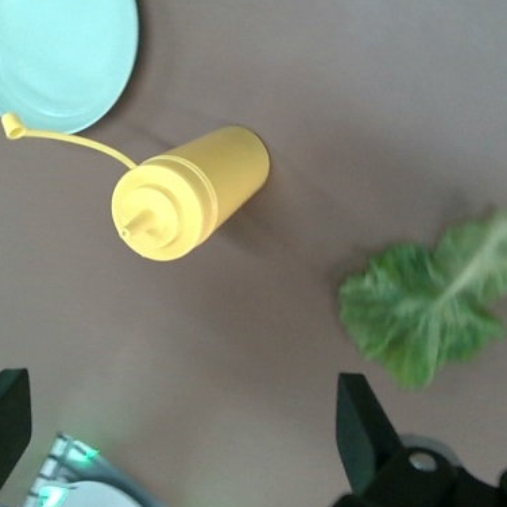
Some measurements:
Q1. Say the move that gets the fingers lined up with the mint plate @ (47, 18). Answer in cm. Positive means left and up.
A1. [15.1, 18.8]

Q2. How far away along the pointing direction is the lettuce @ (436, 301) from the gripper fingertips? Answer in cm.
A2. 24.9

Q3. I need to know whether the bottle @ (193, 193) is less than 10 centimetres from the hand's fingertips.
A3. No.

Q4. how far till the fingertips are even with the mint plate @ (47, 18)
Answer in cm.
A4. 35.2

Q5. What left-right shift would put the TCP in line with the lettuce @ (436, 301)? Answer in cm. Positive means left.
A5. -18.5

